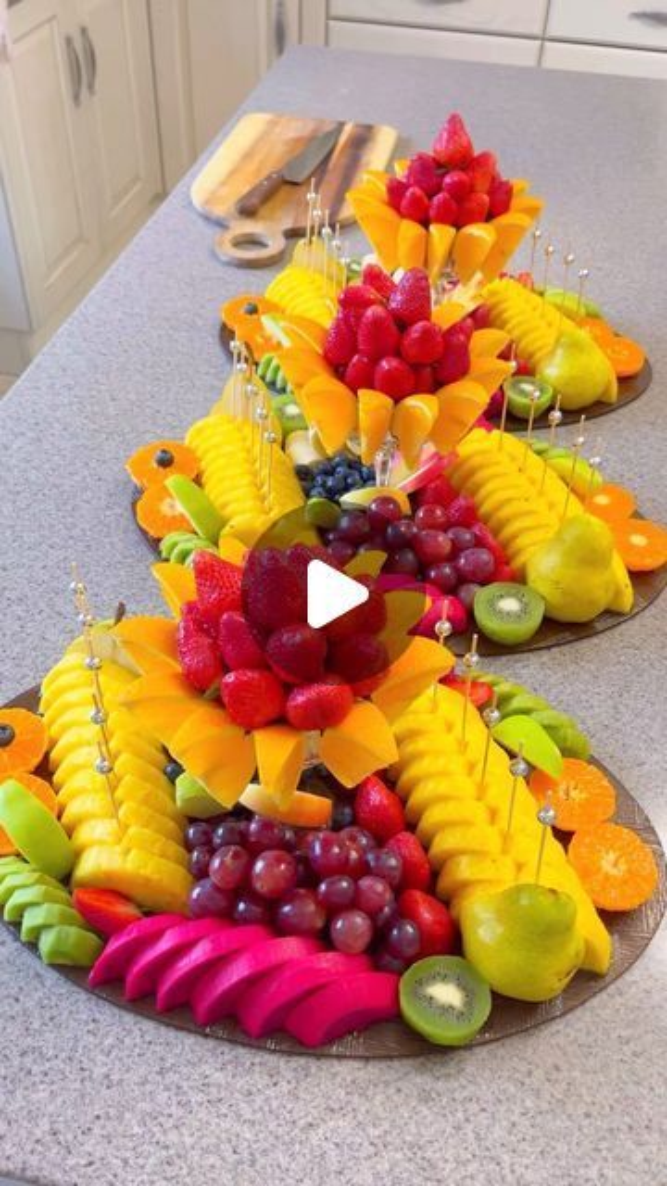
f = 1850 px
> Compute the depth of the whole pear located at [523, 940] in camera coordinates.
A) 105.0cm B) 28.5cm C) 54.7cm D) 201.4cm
A)
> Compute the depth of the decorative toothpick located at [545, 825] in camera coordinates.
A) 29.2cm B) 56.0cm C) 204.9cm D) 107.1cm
D)
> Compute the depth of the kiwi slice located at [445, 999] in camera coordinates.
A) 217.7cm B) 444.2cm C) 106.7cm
C)
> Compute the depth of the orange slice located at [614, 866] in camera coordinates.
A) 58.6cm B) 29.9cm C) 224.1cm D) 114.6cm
D)
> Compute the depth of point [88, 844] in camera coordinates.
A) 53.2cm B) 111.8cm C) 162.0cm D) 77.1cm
B)
